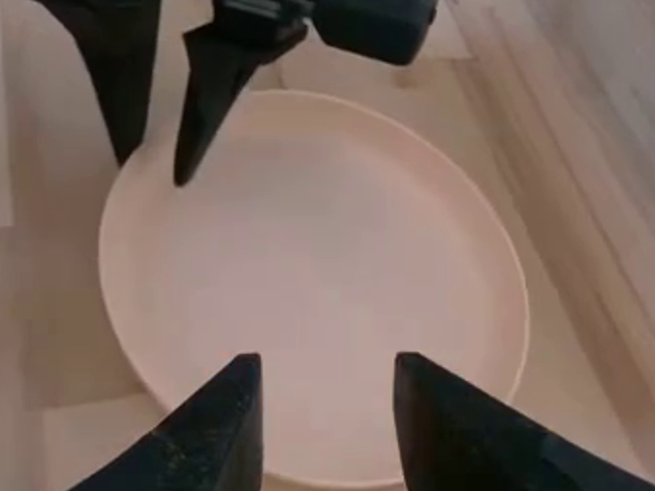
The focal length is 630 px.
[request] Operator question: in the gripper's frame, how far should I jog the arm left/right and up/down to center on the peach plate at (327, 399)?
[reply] Right by 0.009 m; down by 0.082 m
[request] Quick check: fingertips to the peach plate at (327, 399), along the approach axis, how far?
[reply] About 0.122 m
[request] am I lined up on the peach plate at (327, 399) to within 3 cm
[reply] No
